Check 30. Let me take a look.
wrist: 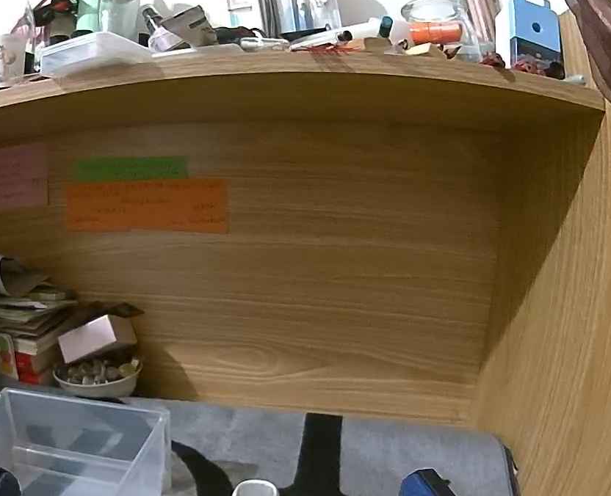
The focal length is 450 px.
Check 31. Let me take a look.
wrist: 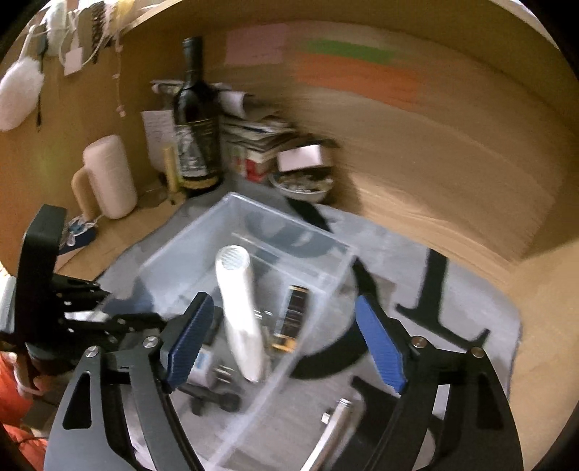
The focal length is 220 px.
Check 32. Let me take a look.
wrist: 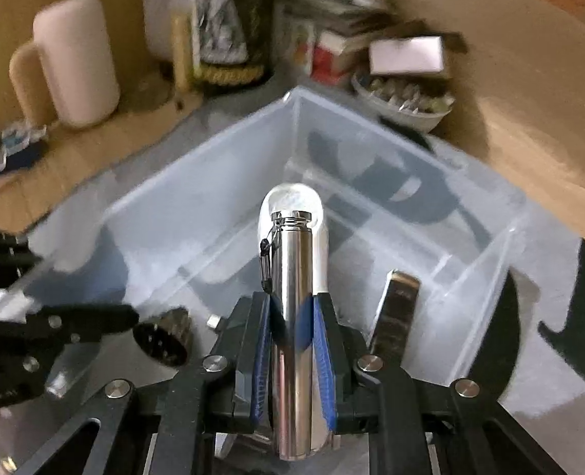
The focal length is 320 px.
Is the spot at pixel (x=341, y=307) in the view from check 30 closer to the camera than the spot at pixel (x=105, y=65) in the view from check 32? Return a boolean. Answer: false
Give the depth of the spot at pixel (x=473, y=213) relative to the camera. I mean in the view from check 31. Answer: 28.2 cm
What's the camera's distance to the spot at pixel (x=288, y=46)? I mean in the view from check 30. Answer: 29.5 cm
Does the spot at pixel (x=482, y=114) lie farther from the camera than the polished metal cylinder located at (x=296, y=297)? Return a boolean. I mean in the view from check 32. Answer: true
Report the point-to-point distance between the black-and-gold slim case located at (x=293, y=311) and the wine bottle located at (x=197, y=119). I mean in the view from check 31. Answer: 28.0 cm
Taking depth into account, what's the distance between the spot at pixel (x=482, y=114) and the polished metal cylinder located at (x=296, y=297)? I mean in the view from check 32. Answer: 32.1 cm
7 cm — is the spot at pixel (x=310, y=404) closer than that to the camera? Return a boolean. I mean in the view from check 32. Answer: false
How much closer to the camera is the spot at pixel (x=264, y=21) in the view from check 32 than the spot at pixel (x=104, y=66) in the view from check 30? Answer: 5.3 cm
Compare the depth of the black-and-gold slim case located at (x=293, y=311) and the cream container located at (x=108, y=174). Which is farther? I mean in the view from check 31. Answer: the cream container
